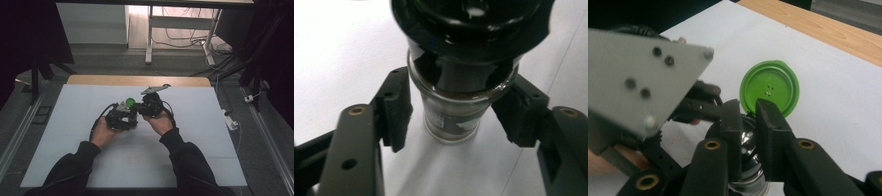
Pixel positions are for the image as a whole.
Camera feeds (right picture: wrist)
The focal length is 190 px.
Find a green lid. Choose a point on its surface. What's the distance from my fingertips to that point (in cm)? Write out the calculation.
Where the fingertips would meet: at (745, 115), depth ~ 11.2 cm
Green lid: at (770, 87), depth ~ 12.8 cm
Forward = object depth - fingertip depth = 12.8 - 11.2 = 1.6 cm
Right of the fingertips ~ 1.8 cm
Down from the fingertips ~ -1.8 cm
Distance = sqrt(forward**2 + right**2 + down**2) = sqrt(1.6**2 + 1.8**2 + (-1.8)**2) = 3.0 cm
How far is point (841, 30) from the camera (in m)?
0.351
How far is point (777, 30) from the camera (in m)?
0.350
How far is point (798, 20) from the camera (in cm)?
39.2
